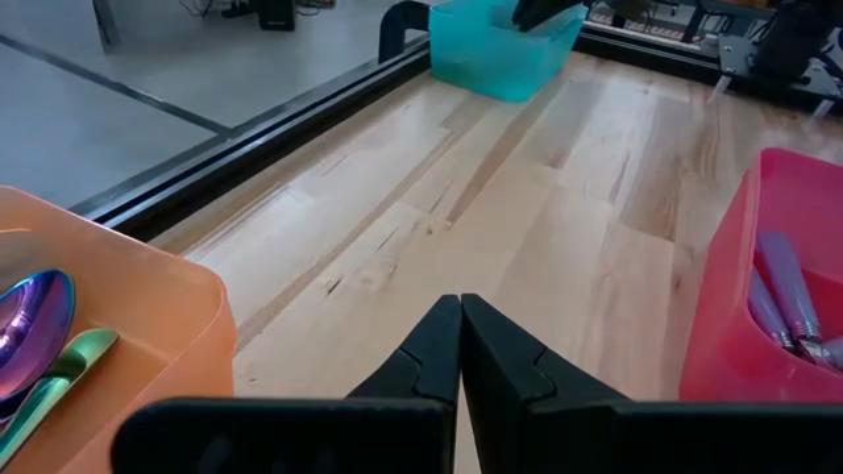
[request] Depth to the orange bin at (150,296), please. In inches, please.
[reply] 6.6 in.
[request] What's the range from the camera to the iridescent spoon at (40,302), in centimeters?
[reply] 17.4 cm.
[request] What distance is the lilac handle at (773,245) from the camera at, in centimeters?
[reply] 26.2 cm.
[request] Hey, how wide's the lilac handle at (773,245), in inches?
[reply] 0.7 in.
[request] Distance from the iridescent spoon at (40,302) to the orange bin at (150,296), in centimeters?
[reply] 5.1 cm.
